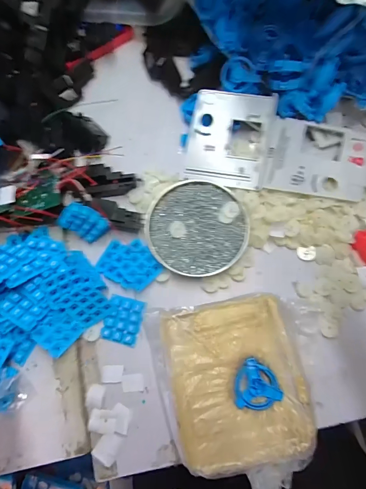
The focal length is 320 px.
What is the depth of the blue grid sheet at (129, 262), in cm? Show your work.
Edge pixels: (108, 244), (150, 284)
Actual size ≈ 7.9 cm
Apparent size = √((150 - 108)² + (284 - 244)²) = 58 px
Depth = focal length × actual size / apparent size = 320 × 7.9 / 58 = 43.6 cm
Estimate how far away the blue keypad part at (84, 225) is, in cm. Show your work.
Edge pixels: (62, 210), (105, 234)
Actual size ≈ 6.6 cm
Apparent size = √((105 - 62)² + (234 - 210)²) = 49 px
Depth = focal length × actual size / apparent size = 320 × 6.6 / 49 = 43.1 cm
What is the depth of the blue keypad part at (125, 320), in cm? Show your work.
Edge pixels: (129, 297), (116, 343)
Actual size ≈ 6.2 cm
Apparent size = √((129 - 116)² + (343 - 297)²) = 48 px
Depth = focal length × actual size / apparent size = 320 × 6.2 / 48 = 41.3 cm
